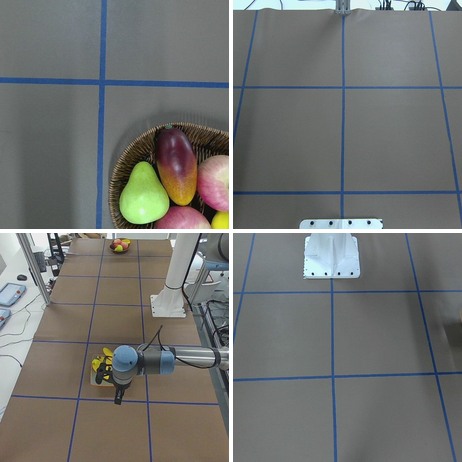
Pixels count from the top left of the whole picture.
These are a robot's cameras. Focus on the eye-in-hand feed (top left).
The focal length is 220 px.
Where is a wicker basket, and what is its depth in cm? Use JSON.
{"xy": [132, 155], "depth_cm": 36.4}
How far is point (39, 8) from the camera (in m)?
0.393
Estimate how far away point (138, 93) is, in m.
0.394
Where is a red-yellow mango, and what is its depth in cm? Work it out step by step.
Position in the image: (176, 164)
Edge pixels: (169, 128), (185, 205)
Span in pixels = √((185 − 169)² + (205 − 128)²) = 79 px
Actual span ≈ 11.7 cm
Distance from the camera = focal length × actual span ÷ span in pixels = 220 × 11.7 ÷ 79 = 32.6 cm
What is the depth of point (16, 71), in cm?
38.8
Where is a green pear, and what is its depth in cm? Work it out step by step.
Position in the image: (143, 198)
Edge pixels: (119, 206), (161, 183)
Span in pixels = √((161 − 119)² + (206 − 183)²) = 48 px
Actual span ≈ 7.2 cm
Distance from the camera = focal length × actual span ÷ span in pixels = 220 × 7.2 ÷ 48 = 33.0 cm
